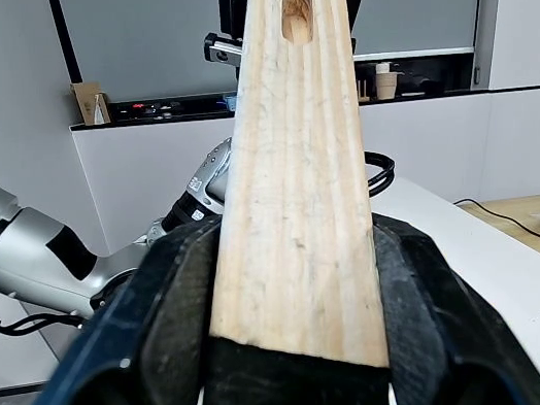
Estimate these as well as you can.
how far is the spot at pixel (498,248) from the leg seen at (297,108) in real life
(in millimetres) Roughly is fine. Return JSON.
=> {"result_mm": 701}
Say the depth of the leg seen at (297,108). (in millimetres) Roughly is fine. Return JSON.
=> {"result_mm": 97}
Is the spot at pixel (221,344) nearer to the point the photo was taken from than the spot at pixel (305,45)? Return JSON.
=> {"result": true}
